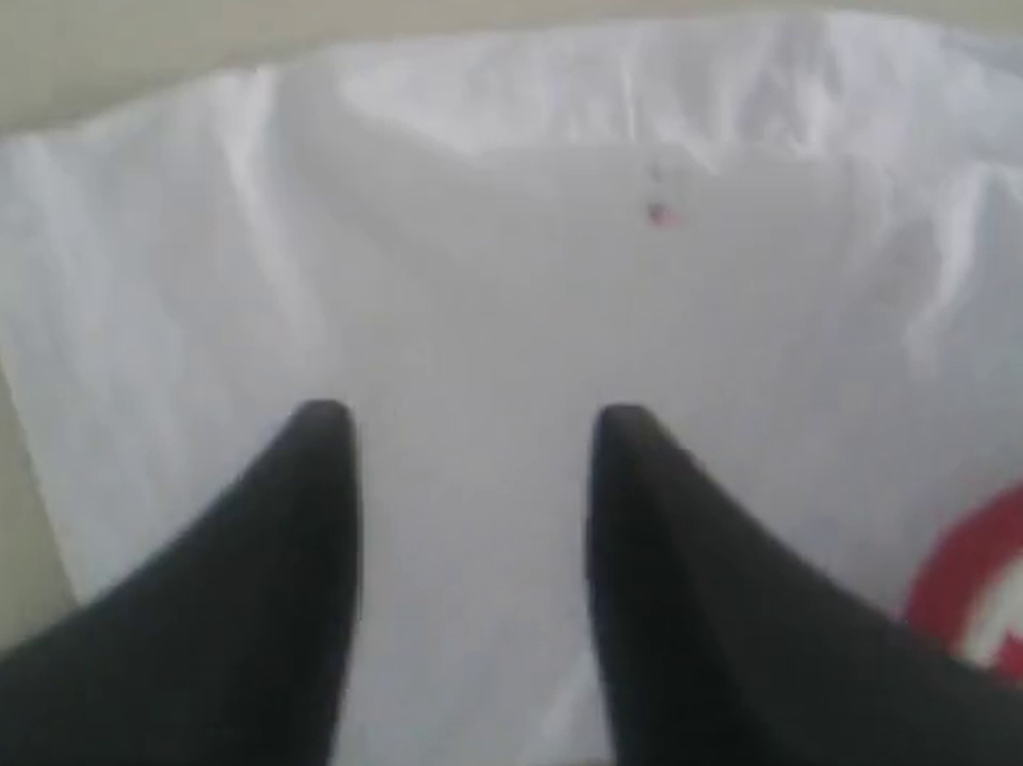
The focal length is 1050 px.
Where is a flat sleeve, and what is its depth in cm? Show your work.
Position in the image: (561, 227)
Endpoints: (562, 28), (591, 762)
Size in the image = √((591 − 562)² + (762 − 28)²) = 735 px
Physical size ≈ 18.7 cm
Distance from the camera = focal length × physical size / size in the image = 1050 × 18.7 / 735 = 26.7 cm
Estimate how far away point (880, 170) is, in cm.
30.0
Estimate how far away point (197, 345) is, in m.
0.253
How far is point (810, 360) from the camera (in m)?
0.283
